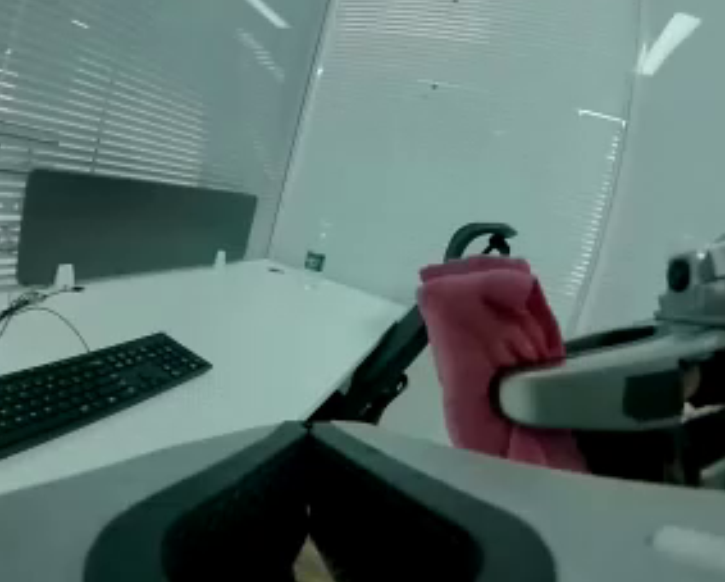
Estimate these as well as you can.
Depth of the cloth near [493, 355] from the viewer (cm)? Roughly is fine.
That's 17 centimetres.
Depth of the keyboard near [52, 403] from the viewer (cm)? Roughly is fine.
That's 37 centimetres.
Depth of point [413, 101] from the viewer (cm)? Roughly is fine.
That's 132 centimetres.
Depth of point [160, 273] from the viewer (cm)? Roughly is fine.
That's 97 centimetres.
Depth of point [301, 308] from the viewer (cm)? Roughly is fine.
That's 106 centimetres.
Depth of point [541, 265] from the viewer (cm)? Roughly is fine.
That's 129 centimetres.
